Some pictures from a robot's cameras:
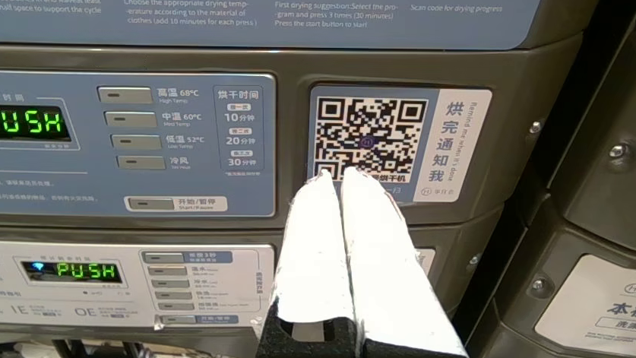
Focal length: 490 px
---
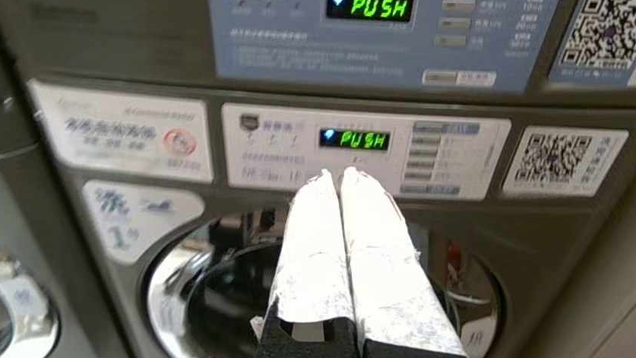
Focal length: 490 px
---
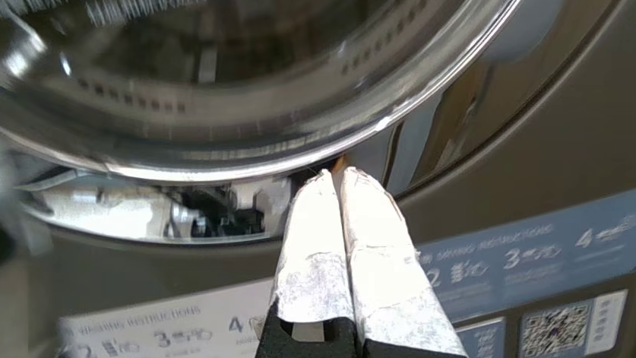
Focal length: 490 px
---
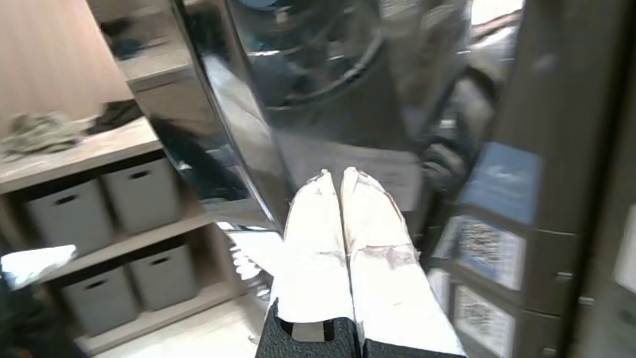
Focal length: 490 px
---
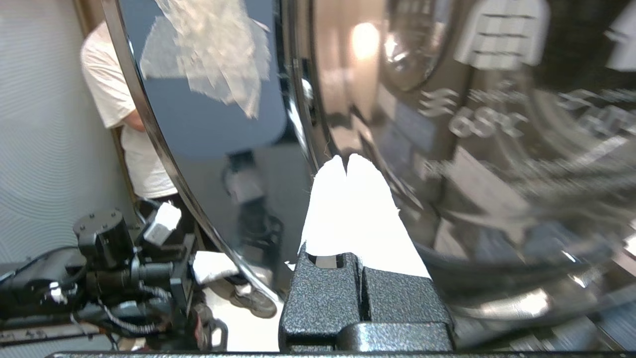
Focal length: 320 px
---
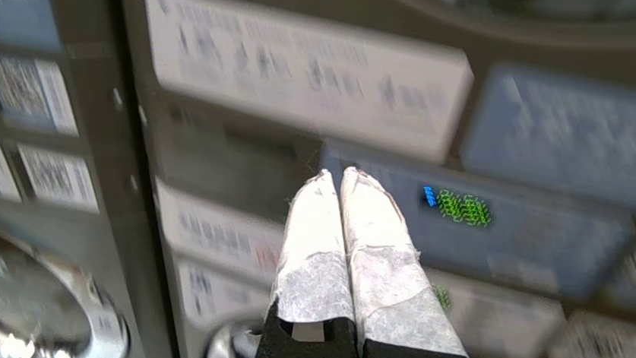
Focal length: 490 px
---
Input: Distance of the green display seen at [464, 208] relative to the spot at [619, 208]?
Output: Roughly 126 mm
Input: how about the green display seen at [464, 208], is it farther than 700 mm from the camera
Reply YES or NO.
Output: NO
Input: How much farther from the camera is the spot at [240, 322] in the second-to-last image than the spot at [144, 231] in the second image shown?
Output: 978 mm
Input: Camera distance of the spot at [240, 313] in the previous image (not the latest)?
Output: Roughly 1642 mm
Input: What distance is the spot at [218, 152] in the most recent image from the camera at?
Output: Roughly 520 mm
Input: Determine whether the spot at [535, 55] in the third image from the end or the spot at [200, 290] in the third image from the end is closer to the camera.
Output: The spot at [535, 55] in the third image from the end
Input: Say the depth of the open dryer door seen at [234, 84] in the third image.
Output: Roughly 321 mm
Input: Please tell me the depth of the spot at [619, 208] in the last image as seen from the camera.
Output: Roughly 428 mm
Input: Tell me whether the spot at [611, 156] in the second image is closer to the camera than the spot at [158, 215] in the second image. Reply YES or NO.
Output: YES
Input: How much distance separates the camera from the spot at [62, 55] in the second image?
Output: Roughly 464 mm
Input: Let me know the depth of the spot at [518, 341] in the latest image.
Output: Roughly 571 mm
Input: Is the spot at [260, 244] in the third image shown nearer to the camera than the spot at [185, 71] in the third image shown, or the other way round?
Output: The spot at [185, 71] in the third image shown
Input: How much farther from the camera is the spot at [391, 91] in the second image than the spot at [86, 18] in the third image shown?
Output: 175 mm
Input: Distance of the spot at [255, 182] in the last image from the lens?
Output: Roughly 528 mm
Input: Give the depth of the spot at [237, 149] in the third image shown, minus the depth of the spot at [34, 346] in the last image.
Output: -678 mm
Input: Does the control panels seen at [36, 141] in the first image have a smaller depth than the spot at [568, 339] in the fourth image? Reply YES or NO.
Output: YES
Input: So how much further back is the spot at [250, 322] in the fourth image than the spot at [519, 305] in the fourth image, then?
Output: Roughly 1349 mm
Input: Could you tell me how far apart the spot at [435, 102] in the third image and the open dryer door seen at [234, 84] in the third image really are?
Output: Roughly 132 mm
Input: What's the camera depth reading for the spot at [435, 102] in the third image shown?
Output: Roughly 333 mm
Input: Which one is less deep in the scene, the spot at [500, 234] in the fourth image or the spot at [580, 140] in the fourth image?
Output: The spot at [580, 140] in the fourth image
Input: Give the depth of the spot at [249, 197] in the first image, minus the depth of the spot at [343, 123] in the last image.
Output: -137 mm
